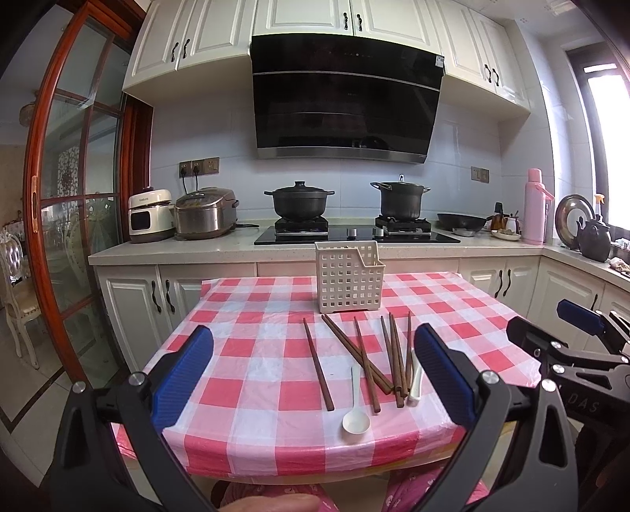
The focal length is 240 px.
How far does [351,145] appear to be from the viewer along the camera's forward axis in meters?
1.12

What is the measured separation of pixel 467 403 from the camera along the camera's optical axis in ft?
0.20

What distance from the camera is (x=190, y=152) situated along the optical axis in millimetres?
1179

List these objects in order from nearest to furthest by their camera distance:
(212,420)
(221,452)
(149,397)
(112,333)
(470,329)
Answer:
1. (149,397)
2. (221,452)
3. (212,420)
4. (470,329)
5. (112,333)

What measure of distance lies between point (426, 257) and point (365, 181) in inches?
26.38

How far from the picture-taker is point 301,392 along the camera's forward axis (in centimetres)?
29.9

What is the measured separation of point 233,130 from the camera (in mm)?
1166

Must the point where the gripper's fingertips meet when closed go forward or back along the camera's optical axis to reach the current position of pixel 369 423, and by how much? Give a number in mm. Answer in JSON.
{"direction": "forward", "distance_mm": 94}

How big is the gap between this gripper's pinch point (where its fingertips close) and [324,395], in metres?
0.22

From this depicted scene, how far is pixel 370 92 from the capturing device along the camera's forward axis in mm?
917

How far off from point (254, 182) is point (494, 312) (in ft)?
4.04

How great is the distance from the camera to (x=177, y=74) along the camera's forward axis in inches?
30.66

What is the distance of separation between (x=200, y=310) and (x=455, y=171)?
1.55m

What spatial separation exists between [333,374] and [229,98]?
1431 millimetres

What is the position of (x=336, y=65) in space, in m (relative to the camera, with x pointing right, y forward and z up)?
(0.096, 0.821, 0.851)

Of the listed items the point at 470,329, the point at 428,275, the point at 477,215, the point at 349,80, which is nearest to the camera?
the point at 470,329

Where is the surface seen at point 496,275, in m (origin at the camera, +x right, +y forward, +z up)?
(0.798, 0.845, -0.071)

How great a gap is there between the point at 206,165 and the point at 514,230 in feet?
5.85

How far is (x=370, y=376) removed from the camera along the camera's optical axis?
31.5 cm

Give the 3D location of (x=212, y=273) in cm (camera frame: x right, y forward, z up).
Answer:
(-33.9, 76.6, -4.8)

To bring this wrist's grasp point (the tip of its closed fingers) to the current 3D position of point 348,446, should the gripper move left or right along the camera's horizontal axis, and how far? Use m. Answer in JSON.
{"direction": "right", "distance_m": 0.039}

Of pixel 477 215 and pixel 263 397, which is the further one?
pixel 477 215

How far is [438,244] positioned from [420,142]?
0.64 meters

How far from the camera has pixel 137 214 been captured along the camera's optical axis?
88.3 cm

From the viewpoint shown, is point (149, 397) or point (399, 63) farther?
point (399, 63)

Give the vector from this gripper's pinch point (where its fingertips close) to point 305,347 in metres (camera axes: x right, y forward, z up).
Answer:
(-0.015, 0.276, -0.120)

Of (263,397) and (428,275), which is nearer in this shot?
(263,397)
